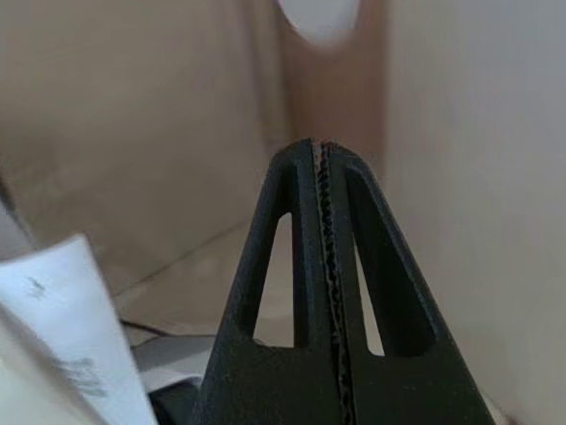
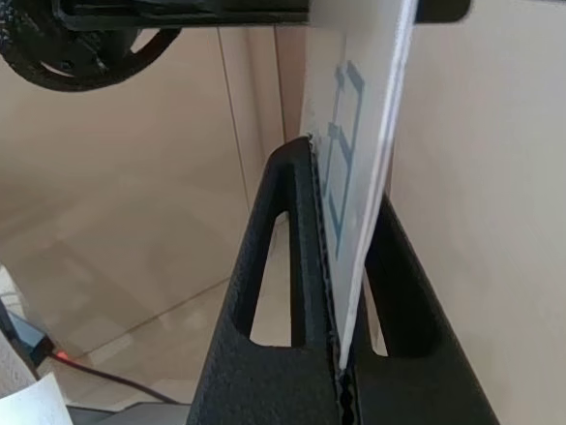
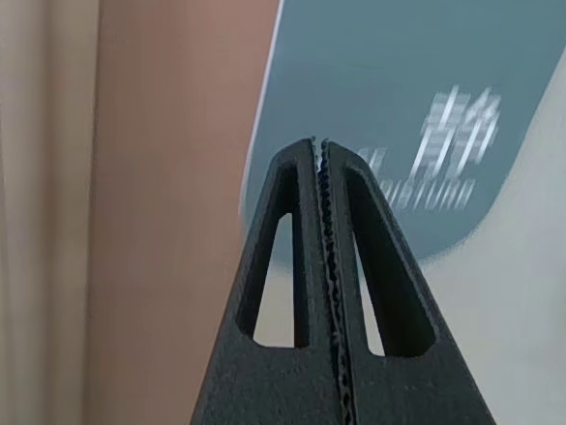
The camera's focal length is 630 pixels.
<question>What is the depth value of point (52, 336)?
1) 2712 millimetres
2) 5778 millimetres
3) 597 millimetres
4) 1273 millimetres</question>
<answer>3)</answer>
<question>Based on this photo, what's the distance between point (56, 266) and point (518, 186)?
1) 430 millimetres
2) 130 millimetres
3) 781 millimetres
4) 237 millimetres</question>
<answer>1)</answer>
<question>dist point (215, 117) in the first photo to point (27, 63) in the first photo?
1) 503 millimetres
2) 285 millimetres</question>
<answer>2)</answer>
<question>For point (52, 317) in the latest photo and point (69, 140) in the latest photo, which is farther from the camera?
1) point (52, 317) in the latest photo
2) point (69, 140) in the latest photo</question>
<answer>1)</answer>
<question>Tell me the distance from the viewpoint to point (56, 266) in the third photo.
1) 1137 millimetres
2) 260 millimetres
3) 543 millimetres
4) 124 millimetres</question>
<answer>3)</answer>
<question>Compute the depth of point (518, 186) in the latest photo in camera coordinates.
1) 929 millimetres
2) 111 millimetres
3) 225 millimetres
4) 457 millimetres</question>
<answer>3)</answer>
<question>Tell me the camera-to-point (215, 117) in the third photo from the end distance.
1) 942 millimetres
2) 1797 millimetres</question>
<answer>1)</answer>
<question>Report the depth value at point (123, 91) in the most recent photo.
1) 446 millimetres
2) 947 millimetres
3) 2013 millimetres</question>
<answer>1)</answer>
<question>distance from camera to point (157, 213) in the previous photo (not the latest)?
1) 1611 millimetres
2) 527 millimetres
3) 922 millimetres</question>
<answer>3)</answer>
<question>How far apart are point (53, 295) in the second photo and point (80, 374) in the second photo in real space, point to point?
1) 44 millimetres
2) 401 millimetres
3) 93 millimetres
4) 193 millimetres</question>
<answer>4)</answer>
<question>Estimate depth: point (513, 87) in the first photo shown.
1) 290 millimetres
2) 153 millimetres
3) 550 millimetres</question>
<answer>3)</answer>
